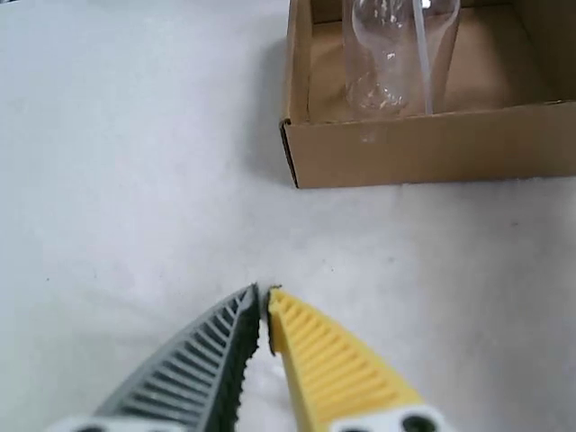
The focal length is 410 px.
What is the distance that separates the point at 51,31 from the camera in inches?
13.41

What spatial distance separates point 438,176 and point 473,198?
0.020 meters

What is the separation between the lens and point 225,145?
0.244 m

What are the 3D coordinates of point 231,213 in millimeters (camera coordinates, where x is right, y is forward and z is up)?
(-31, 219, 2)

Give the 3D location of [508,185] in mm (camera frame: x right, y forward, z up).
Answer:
(108, 200, 16)

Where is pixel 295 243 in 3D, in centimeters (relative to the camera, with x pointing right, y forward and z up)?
(0.4, 20.4, -1.3)

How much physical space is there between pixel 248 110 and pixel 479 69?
0.471ft

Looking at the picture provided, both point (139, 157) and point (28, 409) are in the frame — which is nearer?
point (28, 409)

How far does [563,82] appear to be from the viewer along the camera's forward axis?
222 mm

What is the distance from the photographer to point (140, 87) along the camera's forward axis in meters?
0.283

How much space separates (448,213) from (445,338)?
2.37 inches

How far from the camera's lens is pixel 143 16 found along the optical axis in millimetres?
328

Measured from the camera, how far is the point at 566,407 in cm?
15.1

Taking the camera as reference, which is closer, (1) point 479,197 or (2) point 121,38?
(1) point 479,197

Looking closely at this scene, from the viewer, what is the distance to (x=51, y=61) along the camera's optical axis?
0.317 metres

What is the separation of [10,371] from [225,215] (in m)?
0.126

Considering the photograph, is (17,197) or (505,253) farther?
(17,197)

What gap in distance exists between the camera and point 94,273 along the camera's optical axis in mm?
213

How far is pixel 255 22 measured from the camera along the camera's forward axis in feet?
0.988

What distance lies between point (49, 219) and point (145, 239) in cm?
6.5

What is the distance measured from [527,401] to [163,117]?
245mm
